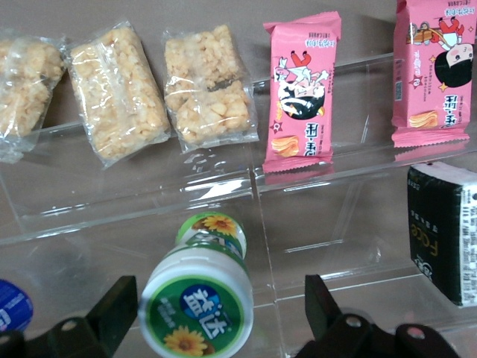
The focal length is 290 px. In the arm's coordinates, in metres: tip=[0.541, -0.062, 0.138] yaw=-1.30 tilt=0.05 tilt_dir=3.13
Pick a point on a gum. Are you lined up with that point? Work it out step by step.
Gum: at (197, 310)
Going straight down, the gripper lands at: (223, 278)
Gap right in the image ~ -0.010 m
Gap up in the image ~ -0.003 m
Image right, in the arm's axes = (cos(yaw), sin(yaw)) = (cos(-1.30), sin(-1.30)) = (0.267, -0.964)
Image up, in the arm's axes = (-sin(yaw), cos(yaw)) = (0.964, 0.267)
Move = gap right * image right + gap up * image up = -0.010 * (0.267, -0.964) + (-0.003) * (0.964, 0.267) = (-0.006, 0.009) m
New position = tip + move = (0.541, -0.062) + (-0.006, 0.009) = (0.535, -0.053) m
Length of the move = sqrt((-0.006)**2 + 0.009**2) = 0.011 m
Lined up (within 0.02 m)? 0.011 < 0.02, so yes
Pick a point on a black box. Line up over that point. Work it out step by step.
Black box: at (443, 232)
Going straight down, the gripper lands at: (223, 278)
Gap right in the image ~ 0.126 m
Gap up in the image ~ 0.018 m
Image right, in the arm's axes = (cos(yaw), sin(yaw)) = (cos(-1.30), sin(-1.30)) = (0.267, -0.964)
Image up, in the arm's axes = (-sin(yaw), cos(yaw)) = (0.964, 0.267)
Move = gap right * image right + gap up * image up = 0.126 * (0.267, -0.964) + 0.018 * (0.964, 0.267) = (0.051, -0.117) m
New position = tip + move = (0.541, -0.062) + (0.051, -0.117) = (0.592, -0.179) m
Length of the move = sqrt(0.051**2 + (-0.117)**2) = 0.128 m
Lined up already (within 0.02 m)? 0.128 >= 0.02, so no
